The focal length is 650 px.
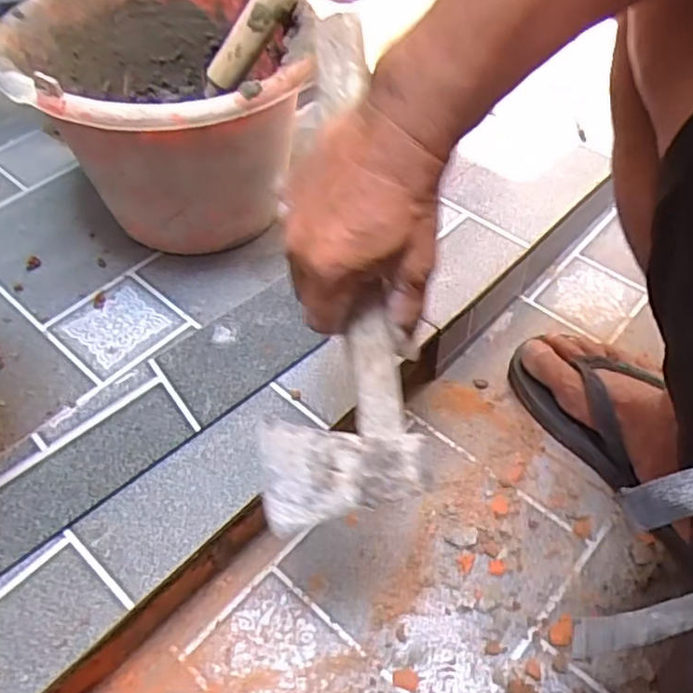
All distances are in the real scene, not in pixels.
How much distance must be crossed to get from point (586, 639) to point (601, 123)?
24.58 inches

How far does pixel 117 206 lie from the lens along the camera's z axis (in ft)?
2.187

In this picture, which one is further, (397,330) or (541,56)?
(397,330)

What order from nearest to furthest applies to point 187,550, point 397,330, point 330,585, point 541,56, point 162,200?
point 541,56, point 397,330, point 187,550, point 330,585, point 162,200

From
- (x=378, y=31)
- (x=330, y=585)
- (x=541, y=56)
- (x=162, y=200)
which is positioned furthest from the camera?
(x=378, y=31)

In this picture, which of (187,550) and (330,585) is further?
(330,585)

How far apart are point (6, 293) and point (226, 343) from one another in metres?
0.267

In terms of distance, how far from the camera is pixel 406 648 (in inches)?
20.32

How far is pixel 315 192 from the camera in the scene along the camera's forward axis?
369mm

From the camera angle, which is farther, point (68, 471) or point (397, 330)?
point (68, 471)

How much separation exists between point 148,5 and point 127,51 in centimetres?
5.4

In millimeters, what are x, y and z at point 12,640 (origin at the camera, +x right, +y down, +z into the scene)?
(-233, 205, 459)

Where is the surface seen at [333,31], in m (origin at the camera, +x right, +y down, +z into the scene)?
(-0.008, -0.199, 0.418)

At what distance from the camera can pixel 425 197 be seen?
0.359 m

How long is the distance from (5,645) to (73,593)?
52 mm

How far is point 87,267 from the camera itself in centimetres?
69.5

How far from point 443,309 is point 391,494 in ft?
0.923

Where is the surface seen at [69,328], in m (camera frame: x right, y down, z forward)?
(-0.266, -0.017, 0.637)

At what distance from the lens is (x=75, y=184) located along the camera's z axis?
0.770m

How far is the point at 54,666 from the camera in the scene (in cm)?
44.6

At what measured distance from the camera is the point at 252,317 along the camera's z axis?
57.7 centimetres

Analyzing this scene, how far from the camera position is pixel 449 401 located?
65.8 cm

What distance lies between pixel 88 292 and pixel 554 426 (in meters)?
0.480
